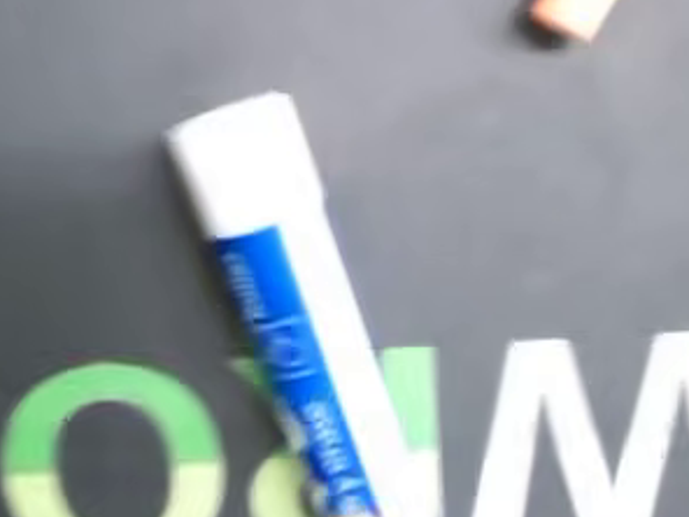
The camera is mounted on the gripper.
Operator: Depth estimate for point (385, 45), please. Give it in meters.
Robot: About 0.125 meters.
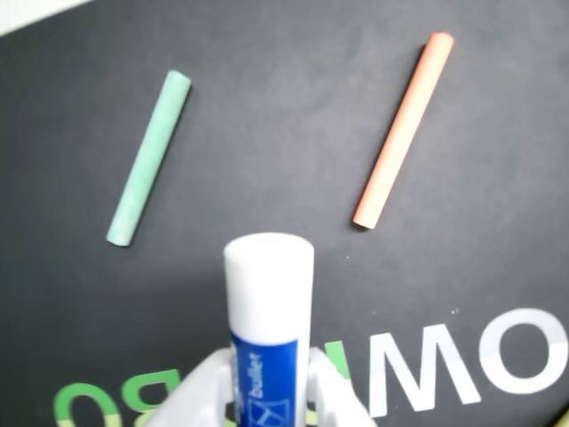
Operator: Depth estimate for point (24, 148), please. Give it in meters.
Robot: About 0.146 meters.
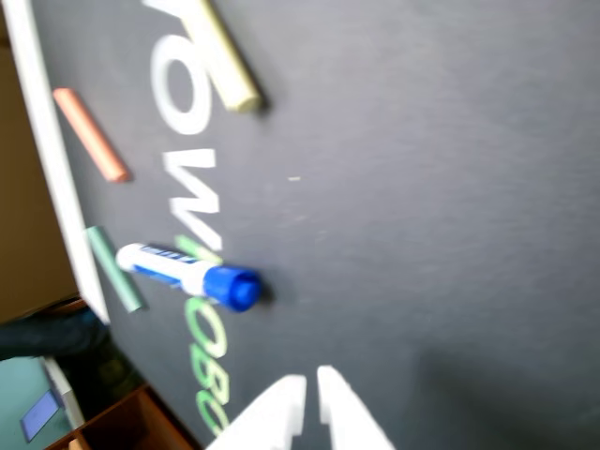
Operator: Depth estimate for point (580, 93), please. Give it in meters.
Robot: About 0.058 meters.
